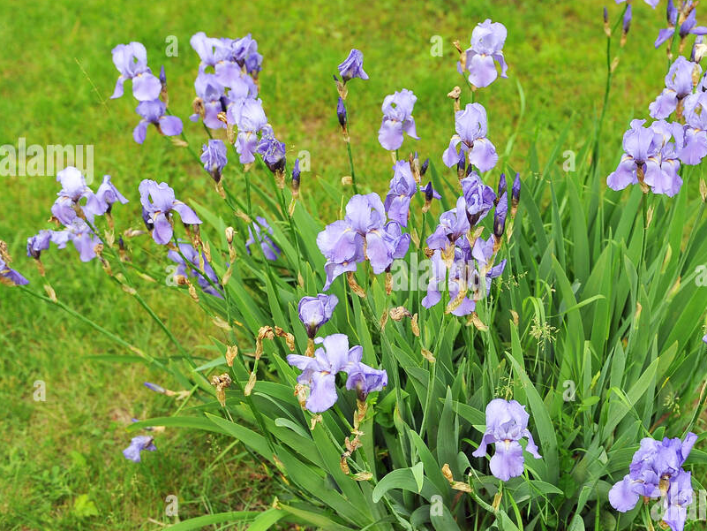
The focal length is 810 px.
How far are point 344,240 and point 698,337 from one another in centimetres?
125

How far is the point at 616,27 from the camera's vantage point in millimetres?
4962

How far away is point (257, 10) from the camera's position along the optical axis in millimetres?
5673

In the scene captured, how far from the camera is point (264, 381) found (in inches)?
88.7

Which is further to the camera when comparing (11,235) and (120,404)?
(11,235)

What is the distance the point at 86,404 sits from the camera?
3.34 meters

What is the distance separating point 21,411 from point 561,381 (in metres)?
2.22

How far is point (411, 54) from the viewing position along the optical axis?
5199mm

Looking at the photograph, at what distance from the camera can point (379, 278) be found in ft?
7.95

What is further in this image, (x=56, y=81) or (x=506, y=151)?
(x=56, y=81)

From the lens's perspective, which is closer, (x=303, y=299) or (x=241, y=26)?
(x=303, y=299)

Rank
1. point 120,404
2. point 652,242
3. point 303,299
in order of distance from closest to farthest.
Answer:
point 303,299, point 652,242, point 120,404

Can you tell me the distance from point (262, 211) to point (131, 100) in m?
2.42

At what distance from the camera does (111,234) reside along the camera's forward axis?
7.52 feet

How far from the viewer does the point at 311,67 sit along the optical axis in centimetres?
511

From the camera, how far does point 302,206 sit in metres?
2.64

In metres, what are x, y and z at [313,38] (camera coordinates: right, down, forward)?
(-0.25, -1.46, 5.39)

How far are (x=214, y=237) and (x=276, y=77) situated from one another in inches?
82.0

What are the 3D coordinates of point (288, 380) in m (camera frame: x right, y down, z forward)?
(-0.18, 0.32, 2.27)

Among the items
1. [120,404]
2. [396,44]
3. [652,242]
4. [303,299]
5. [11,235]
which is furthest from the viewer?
[396,44]

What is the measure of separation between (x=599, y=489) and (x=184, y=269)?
147 cm

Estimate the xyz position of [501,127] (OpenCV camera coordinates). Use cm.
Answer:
(81, -75, 438)

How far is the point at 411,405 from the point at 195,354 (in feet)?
4.49
